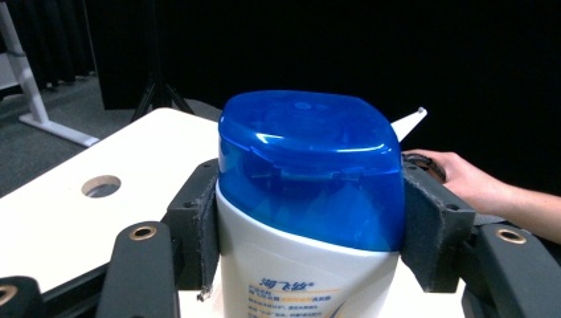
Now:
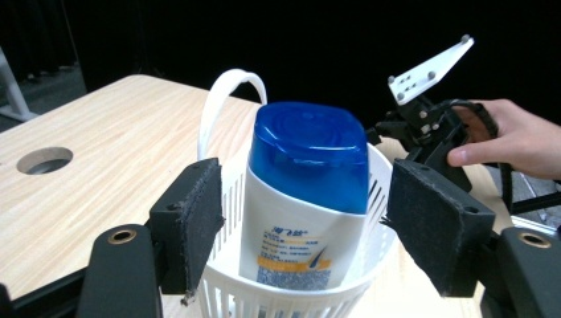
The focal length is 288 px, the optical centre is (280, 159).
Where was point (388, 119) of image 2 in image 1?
hidden
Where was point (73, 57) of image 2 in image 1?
[90, 67]
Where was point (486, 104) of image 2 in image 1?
[437, 156]
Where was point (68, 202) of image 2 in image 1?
[122, 220]
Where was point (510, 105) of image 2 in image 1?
[455, 158]
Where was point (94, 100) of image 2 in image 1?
[131, 132]
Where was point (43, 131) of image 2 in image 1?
[95, 161]
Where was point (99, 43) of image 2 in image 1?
[118, 60]
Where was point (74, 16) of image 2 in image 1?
[97, 36]
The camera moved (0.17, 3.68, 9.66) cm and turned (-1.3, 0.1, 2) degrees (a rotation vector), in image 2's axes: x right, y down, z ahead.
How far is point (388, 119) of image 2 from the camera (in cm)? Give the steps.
Same point in image 1: hidden, so can't triangulate
Depth by eye ≈ 38.0 cm
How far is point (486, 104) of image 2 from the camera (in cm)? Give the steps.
Same point in image 1: (437, 156)
Lens distortion: small
Corrected for the turn = (437, 156) rotated by (1.3, -0.1, -2) degrees = (436, 144)
Shift in x = 436 - 486 = -50 px
Pixels from centre = 436 - 280 = 156 px
Depth = (focal length · move right - pixels from centre · move ahead) / shift = (288 · 0.17 - 156 · 9.66) / (-50) = (48.96 - 1506.96) / (-50) = -1458 / (-50) = 29.2 cm
